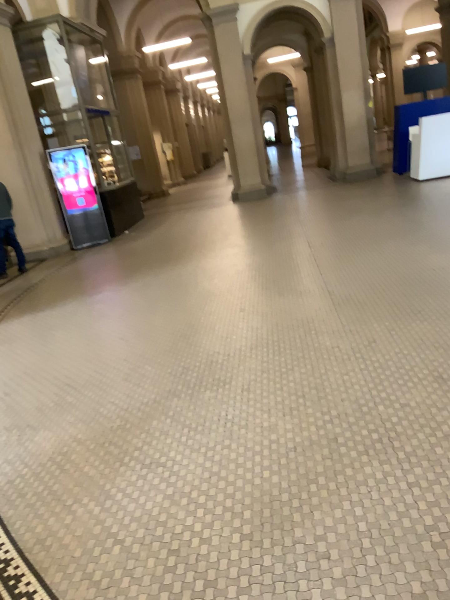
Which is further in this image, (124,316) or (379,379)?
(124,316)

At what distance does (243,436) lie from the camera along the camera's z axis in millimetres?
2525

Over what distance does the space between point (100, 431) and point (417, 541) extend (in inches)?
69.2

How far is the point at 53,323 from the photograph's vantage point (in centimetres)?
498

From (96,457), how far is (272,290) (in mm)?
2538

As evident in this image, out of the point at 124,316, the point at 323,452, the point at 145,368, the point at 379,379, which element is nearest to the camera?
the point at 323,452

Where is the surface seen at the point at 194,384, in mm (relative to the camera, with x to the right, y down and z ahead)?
(-199, 547, 3182)

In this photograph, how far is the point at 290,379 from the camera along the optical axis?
9.86 ft

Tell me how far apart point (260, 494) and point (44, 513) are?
977 millimetres

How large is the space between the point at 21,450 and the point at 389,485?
77.8 inches

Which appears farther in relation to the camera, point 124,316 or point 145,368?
point 124,316

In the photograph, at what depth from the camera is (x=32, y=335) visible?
4758 mm

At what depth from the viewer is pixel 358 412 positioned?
2.54 m

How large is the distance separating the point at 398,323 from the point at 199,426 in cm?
167

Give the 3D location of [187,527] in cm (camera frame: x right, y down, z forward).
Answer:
(-15, 91, 200)

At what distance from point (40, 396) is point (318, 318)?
6.89ft

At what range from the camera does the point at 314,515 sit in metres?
1.93

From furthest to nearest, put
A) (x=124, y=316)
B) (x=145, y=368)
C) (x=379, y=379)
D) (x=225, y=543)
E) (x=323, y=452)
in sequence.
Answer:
(x=124, y=316)
(x=145, y=368)
(x=379, y=379)
(x=323, y=452)
(x=225, y=543)

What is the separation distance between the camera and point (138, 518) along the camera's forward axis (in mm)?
2100

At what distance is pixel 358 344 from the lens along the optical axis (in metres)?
3.30

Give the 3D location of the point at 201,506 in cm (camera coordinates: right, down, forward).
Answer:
(-10, 87, 210)

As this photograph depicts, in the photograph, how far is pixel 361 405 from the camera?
2.60 meters

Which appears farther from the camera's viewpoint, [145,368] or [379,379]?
[145,368]
